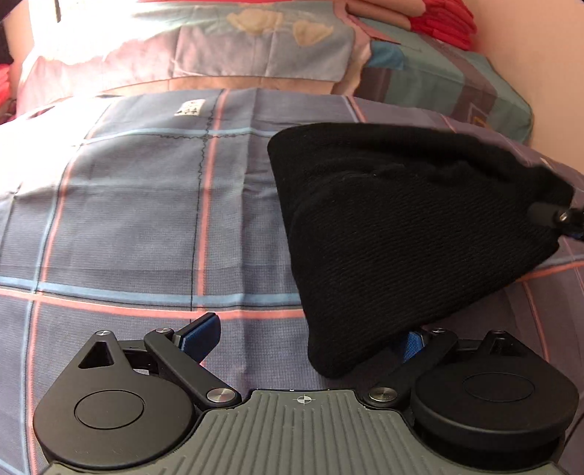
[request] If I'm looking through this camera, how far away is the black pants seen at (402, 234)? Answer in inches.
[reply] 5.6
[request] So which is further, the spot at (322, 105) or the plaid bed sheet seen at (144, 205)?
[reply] spot at (322, 105)
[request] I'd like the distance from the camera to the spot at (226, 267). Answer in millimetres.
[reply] 194
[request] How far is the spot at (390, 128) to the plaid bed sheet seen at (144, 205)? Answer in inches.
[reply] 9.0
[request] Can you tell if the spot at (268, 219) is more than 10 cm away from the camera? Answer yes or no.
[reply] yes
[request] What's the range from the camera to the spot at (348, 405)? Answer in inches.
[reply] 2.3
